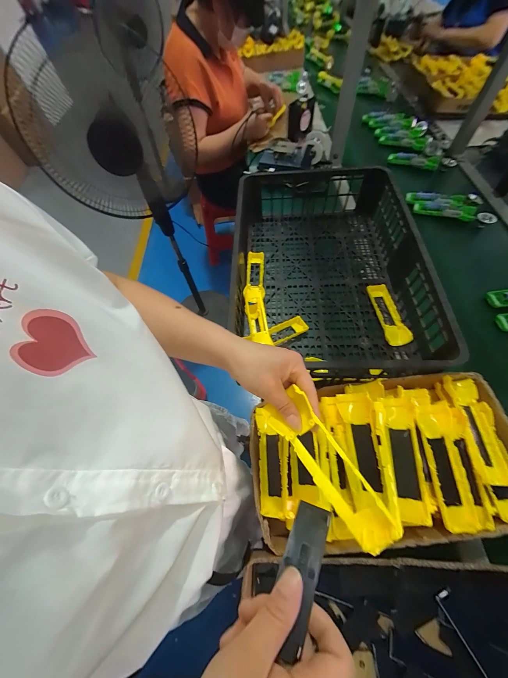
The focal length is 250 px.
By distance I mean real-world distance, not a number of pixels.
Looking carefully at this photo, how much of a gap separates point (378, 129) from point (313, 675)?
1514mm

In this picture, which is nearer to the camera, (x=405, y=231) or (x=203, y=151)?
(x=405, y=231)

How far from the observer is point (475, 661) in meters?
0.33

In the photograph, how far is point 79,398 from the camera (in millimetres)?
177

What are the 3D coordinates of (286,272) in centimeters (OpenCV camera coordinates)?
(9.1, -18.6, 69.2)

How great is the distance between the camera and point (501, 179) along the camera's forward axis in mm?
859

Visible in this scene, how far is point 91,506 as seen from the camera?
0.528 feet

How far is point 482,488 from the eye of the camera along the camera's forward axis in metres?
0.37

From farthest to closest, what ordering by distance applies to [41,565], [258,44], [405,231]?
1. [258,44]
2. [405,231]
3. [41,565]

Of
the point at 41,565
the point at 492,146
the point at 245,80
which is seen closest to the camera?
the point at 41,565

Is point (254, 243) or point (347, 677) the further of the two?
point (254, 243)

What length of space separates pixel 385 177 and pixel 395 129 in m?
0.64

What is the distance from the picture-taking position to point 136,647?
0.699 feet

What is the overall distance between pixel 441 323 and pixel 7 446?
1.969 feet

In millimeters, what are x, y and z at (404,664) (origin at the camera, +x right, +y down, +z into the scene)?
(205, 443, 337)

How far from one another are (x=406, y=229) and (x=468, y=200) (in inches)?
16.56

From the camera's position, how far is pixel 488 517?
14.04 inches

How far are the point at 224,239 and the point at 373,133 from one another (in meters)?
0.98

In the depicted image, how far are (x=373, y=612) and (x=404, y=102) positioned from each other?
5.970ft

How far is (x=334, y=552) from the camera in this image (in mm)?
353

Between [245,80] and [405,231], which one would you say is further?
[245,80]

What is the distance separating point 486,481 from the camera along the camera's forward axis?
366 millimetres

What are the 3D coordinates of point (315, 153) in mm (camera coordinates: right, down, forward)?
(198, -593, 792)
